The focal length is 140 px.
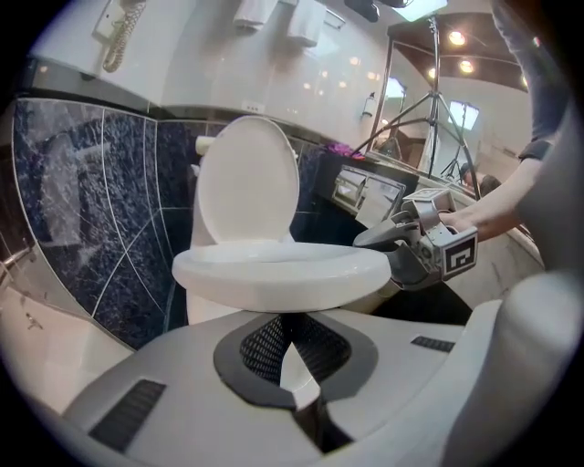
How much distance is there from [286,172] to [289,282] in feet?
1.534

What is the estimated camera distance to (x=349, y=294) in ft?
0.287

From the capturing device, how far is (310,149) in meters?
0.670

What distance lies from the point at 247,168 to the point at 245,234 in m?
0.233

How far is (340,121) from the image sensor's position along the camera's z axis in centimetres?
63.0

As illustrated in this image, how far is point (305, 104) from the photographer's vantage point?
1.736 ft

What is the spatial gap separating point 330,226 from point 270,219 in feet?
2.073

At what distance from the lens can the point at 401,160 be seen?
729 mm

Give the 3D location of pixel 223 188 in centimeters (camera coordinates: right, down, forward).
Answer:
(-21.2, -14.0, 41.2)

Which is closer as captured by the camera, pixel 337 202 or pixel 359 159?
pixel 359 159

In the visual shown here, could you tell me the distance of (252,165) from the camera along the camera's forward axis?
429 mm

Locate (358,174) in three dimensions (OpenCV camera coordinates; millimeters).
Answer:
(285, -234, 508)

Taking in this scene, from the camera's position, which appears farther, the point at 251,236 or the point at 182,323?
the point at 182,323

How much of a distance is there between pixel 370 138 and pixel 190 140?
0.770m

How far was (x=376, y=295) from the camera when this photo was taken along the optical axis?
535 mm

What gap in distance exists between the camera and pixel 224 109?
1.422 ft

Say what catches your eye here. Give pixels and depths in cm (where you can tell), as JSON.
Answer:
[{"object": "seat", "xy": [273, 269]}, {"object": "lid", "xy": [245, 181], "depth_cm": 43.8}]
